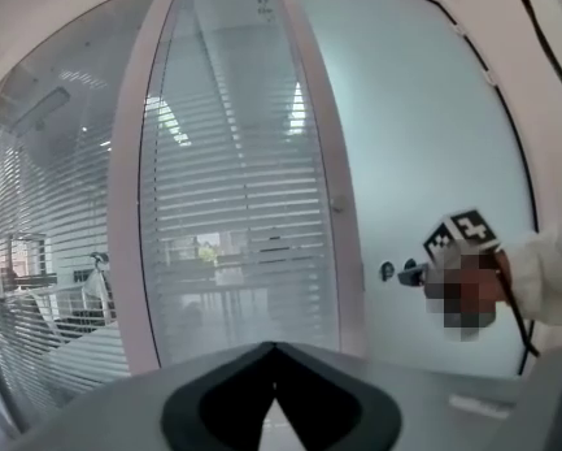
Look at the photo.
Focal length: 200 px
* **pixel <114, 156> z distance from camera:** 33.2 cm
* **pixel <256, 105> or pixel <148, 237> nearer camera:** pixel <148, 237>
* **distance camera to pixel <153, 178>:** 34.6 cm
